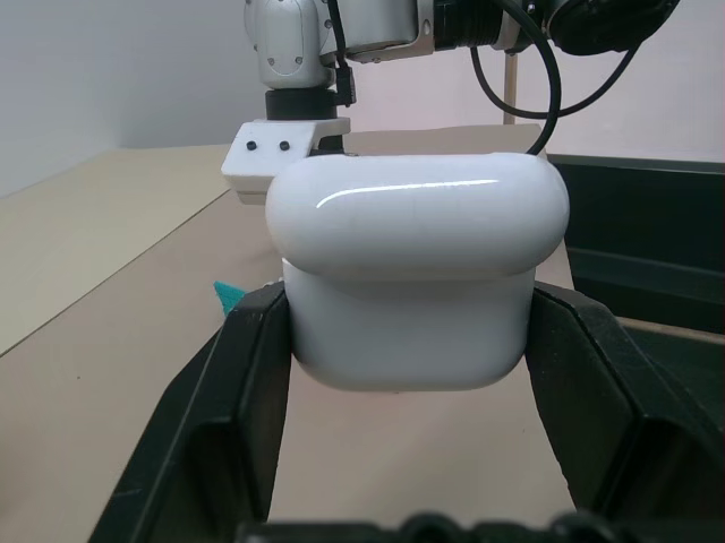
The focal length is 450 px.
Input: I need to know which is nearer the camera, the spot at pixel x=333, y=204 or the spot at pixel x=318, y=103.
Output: The spot at pixel x=333, y=204, it seems.
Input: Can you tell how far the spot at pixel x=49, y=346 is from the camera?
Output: Close to 32.2 centimetres.
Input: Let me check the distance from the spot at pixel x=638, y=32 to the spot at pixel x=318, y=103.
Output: Just about 19.8 centimetres.
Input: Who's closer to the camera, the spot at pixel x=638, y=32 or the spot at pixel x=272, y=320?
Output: The spot at pixel x=272, y=320, I think.
